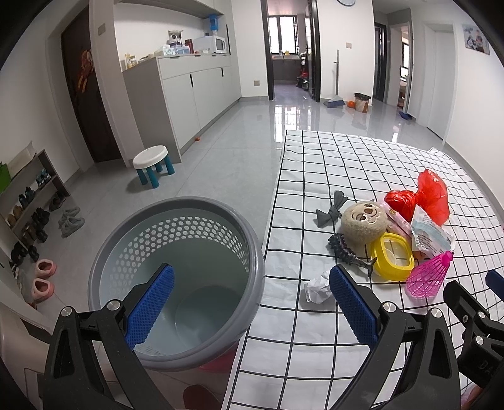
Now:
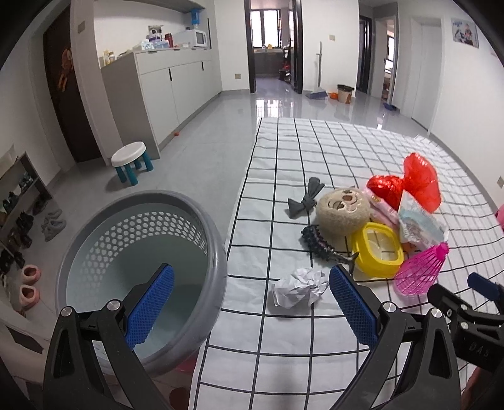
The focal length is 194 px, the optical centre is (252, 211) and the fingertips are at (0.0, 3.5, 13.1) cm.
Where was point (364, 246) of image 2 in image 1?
[381, 253]
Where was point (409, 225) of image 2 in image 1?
[420, 235]
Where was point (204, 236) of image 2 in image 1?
[243, 240]
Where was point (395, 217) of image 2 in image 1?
[408, 228]
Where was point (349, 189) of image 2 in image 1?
[369, 202]
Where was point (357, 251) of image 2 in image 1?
[375, 257]
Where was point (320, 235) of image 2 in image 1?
[344, 242]
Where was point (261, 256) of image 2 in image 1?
[294, 260]
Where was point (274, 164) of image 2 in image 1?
[302, 177]
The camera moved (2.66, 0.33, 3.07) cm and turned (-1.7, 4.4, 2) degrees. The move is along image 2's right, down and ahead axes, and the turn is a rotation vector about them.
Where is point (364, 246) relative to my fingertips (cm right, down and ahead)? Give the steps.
Same point in image 1: (381, 253)
Lens distortion: too large to triangulate
Estimated depth ≈ 17.9 cm
Right of the camera ≈ 12.0 cm
Down from the camera ≈ 3.8 cm
Offset = (right, down, depth) − fingertips = (12.0, 3.8, 17.9) − (0.0, 3.5, 13.1) = (12.0, 0.3, 4.8) cm
Between the fingers? no
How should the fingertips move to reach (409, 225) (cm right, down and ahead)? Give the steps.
Same point in image 1: (420, 235)
Lens distortion: too large to triangulate
Estimated depth ≈ 18.0 cm
Right of the camera ≈ 19.3 cm
Down from the camera ≈ 1.7 cm
Offset = (right, down, depth) − fingertips = (19.3, 1.7, 18.0) − (0.0, 3.5, 13.1) = (19.3, -1.8, 4.9) cm
Between the fingers? no
